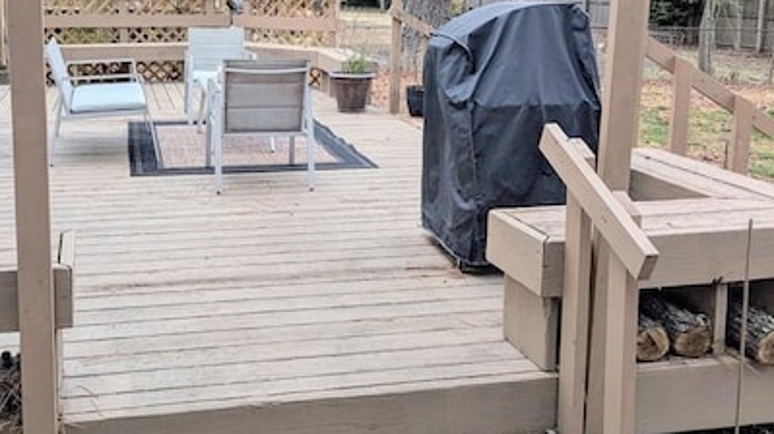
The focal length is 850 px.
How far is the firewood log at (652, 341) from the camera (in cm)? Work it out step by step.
Edge pixels: (643, 314), (643, 362)
True size ≈ 14.1 cm
Size in the image = 362 - 314 = 48 px
Distance = focal length × true size / size in the image = 850 × 14.1 / 48 = 249.7 cm
